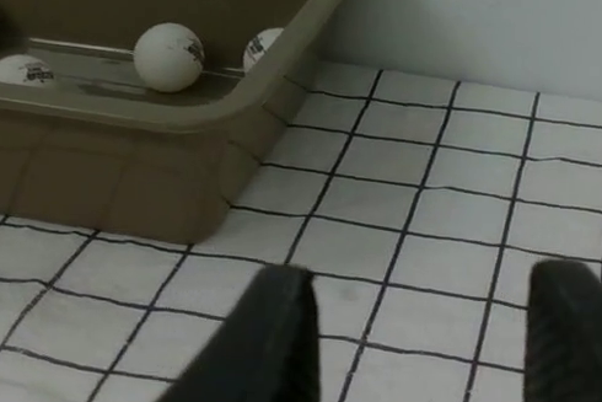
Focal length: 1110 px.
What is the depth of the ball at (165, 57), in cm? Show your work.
Real size ≈ 3.9 cm
Opposite edges: (134, 57), (204, 57)
Apparent size = 204 − 134 = 70 px
Depth = focal length × real size ÷ apparent size = 1110 × 3.9 ÷ 70 = 61.8 cm
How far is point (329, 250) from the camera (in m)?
0.521
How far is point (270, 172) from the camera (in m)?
0.577
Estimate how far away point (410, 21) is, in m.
0.656
